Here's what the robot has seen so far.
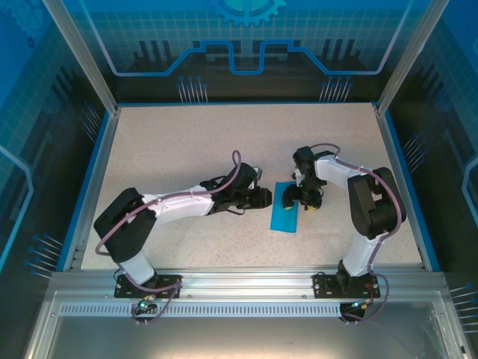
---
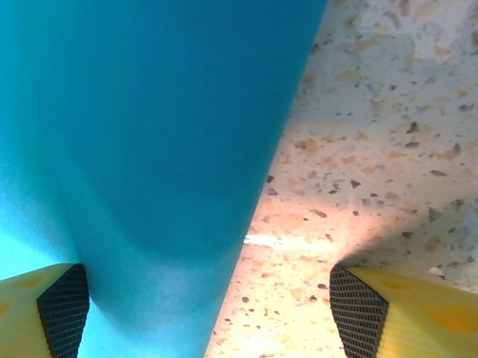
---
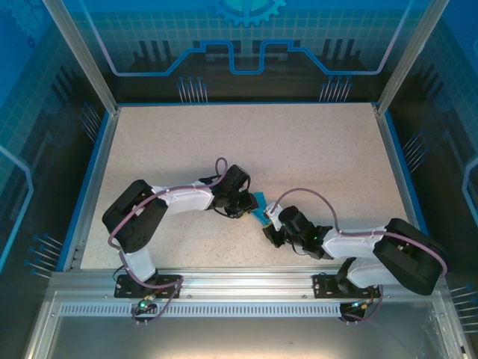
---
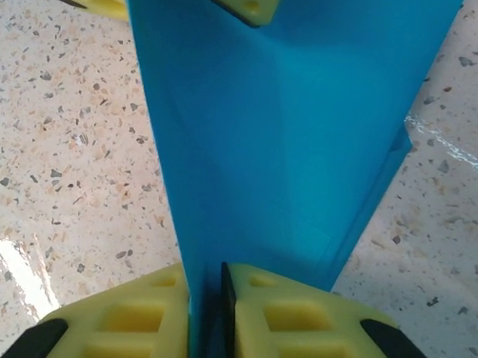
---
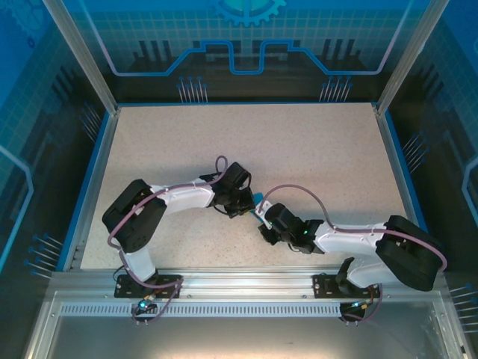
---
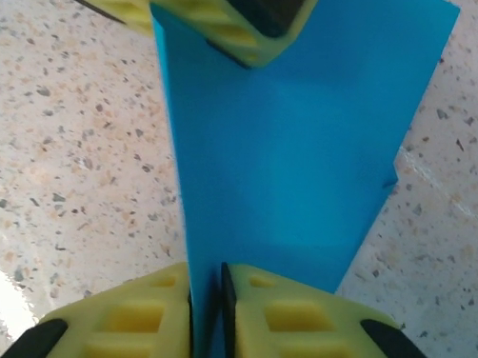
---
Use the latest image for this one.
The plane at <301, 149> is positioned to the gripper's right.
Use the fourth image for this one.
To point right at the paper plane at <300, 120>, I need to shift 0.03 m right and 0.03 m up.
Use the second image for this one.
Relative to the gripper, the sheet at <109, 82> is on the left.
